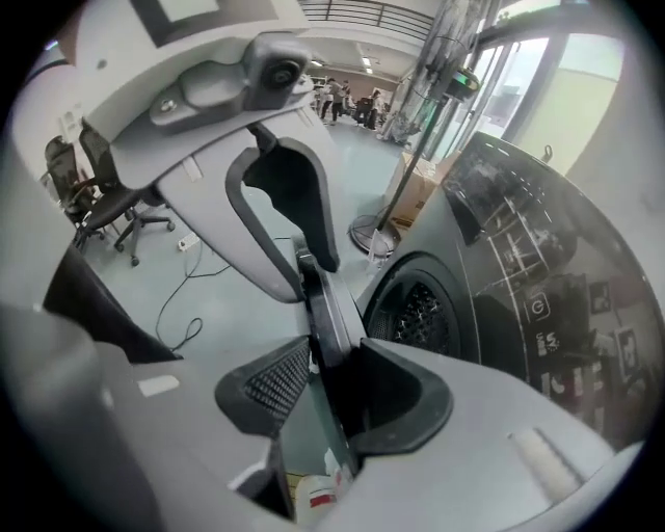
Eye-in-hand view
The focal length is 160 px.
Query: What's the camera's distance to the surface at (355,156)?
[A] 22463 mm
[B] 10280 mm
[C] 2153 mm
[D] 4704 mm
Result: [C]
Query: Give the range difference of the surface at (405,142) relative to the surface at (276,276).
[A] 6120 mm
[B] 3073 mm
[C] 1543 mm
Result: [B]
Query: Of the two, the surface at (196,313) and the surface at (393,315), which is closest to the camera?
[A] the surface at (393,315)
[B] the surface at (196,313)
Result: [A]
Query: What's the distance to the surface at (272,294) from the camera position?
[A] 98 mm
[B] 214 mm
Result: [A]
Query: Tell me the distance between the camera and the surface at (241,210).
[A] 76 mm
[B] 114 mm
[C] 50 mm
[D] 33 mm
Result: [A]
